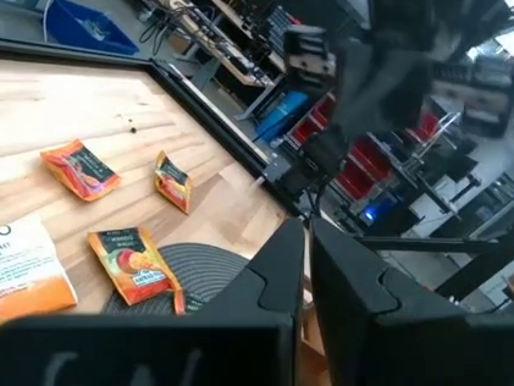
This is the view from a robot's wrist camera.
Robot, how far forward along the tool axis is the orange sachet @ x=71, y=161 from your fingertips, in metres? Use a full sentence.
Counting only the direction the gripper points, the orange sachet @ x=71, y=161 is ahead of the jaw tips by 0.276 metres.
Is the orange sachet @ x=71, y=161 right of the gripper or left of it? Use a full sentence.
The orange sachet @ x=71, y=161 lies to the gripper's left.
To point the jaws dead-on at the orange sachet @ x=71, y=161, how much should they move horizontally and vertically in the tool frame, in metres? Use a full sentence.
The in-plane displacement from the gripper axis to the orange sachet @ x=71, y=161 amounts to 0.212 metres to the left and 0.071 metres down.
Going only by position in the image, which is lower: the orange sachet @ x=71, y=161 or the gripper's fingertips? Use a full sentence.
In the image, the gripper's fingertips appear lower than the orange sachet @ x=71, y=161.
